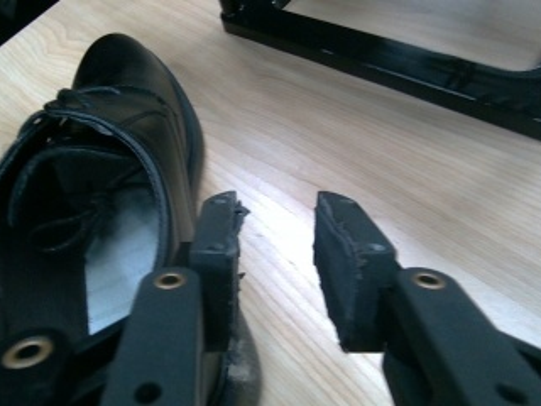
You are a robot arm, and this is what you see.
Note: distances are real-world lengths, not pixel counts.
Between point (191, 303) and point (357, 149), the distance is 18.0 centimetres.
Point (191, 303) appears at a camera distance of 6.4 centimetres.
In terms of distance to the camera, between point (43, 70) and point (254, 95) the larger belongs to point (43, 70).
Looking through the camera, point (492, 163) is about 20.0 centimetres away.
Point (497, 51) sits 23.7 centimetres from the camera.
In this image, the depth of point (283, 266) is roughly 19.8 centimetres.
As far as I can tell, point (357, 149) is 22.4 centimetres from the camera.
